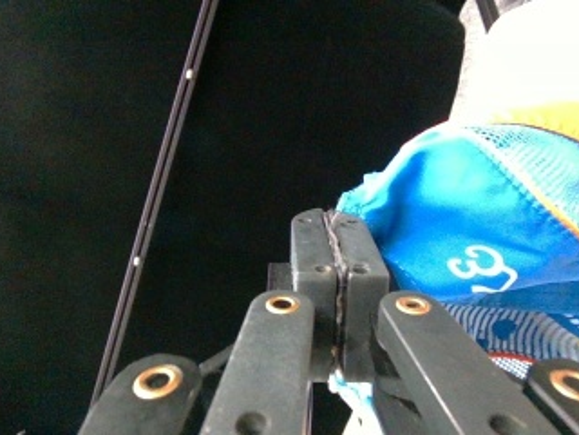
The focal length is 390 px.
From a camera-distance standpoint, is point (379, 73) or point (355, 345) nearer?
point (355, 345)

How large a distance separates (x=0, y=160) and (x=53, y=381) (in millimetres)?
620

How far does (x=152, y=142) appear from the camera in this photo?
42.06 inches

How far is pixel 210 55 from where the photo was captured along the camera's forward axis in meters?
1.083

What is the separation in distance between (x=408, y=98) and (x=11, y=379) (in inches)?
56.28

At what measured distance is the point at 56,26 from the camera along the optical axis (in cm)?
96.2

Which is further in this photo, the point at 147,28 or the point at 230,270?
the point at 230,270

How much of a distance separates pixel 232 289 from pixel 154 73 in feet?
2.130

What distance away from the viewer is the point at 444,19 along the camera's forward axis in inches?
50.86

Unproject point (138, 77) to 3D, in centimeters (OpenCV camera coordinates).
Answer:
(-39.8, -37.0, 103.4)

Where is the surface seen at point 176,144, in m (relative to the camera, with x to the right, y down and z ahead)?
(-0.312, -0.203, 1.087)

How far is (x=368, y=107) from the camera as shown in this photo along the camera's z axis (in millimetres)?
1238

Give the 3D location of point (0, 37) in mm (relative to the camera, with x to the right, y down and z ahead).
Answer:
(-689, -430, 933)

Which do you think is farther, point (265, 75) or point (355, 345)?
point (265, 75)

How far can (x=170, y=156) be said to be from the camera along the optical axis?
3.551 feet

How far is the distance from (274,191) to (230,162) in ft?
0.512

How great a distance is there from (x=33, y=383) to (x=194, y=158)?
76.9cm

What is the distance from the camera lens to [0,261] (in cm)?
101.7

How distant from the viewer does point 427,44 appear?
4.185 feet

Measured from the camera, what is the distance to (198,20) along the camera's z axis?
1048 millimetres

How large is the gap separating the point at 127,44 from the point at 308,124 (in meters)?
0.535

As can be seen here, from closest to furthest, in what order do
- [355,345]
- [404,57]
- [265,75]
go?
[355,345] → [265,75] → [404,57]

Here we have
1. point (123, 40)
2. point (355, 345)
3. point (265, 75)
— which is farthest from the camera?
point (265, 75)
